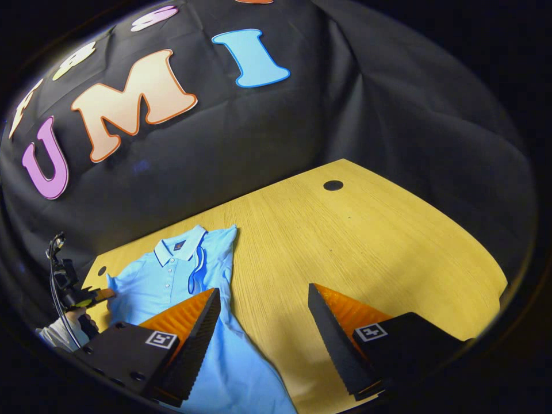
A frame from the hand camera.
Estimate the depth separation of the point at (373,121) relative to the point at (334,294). about 47.9 cm
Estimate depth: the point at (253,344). about 18.8 cm
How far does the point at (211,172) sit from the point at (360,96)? about 64.9 cm
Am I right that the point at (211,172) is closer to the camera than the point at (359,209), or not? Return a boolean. false
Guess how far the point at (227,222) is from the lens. about 47.7 cm
